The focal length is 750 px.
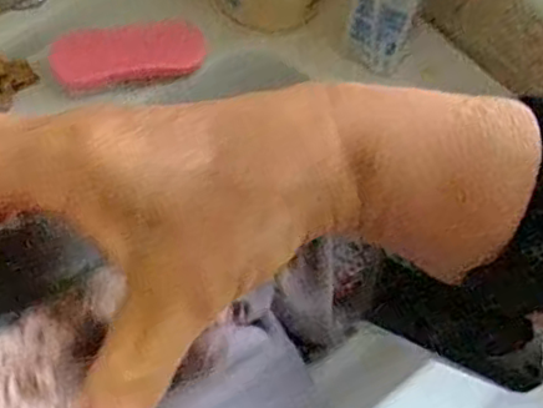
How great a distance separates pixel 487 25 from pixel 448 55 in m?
0.060

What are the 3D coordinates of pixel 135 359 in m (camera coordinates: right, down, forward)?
(-0.038, 0.043, 0.202)

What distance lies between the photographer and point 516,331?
0.885 feet

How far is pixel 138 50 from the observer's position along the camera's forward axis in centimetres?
63.0

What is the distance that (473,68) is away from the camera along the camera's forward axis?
26.94 inches

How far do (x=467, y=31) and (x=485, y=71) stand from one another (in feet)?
0.126

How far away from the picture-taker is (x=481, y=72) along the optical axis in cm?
68.3

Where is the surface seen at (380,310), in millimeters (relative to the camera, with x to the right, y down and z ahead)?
(39, 39, 282)

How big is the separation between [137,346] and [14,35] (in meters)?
0.525

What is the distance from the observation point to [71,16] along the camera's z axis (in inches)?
26.58

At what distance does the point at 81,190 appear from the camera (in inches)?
7.79

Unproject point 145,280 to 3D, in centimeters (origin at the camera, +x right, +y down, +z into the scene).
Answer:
(-3.5, 2.1, 20.2)

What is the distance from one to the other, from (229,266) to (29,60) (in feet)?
1.675

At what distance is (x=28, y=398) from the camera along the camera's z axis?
0.198 meters

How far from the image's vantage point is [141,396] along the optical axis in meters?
0.204

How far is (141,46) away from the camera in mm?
632
